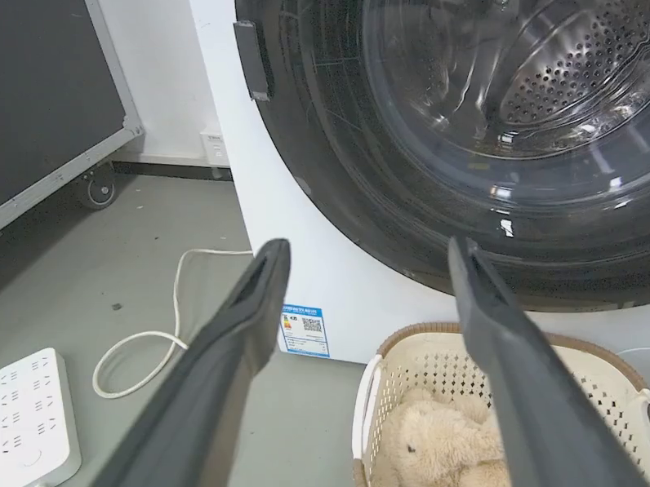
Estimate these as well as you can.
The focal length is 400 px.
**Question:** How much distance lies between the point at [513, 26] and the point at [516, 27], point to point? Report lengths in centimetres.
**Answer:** 0.3cm

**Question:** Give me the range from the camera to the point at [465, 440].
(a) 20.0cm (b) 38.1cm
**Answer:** b

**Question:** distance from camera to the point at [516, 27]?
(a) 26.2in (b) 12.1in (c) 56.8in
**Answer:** b

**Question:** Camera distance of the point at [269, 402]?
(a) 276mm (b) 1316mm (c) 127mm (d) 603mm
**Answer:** d

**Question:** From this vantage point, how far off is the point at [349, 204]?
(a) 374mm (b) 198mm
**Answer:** a

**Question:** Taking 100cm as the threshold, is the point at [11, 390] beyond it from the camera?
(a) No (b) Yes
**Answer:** a

